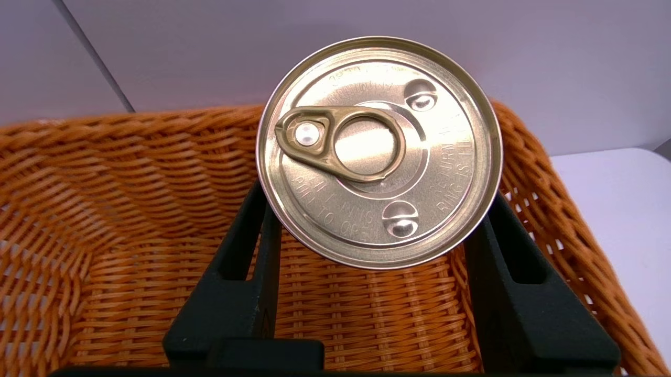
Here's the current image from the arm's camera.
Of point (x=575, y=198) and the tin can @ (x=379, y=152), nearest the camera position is the tin can @ (x=379, y=152).
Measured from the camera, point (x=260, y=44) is sixteen centimetres away.
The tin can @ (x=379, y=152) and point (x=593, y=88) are twenty-one centimetres apart.
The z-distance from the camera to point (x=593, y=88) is twenty-three centimetres.
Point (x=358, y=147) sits ten centimetres from the camera.
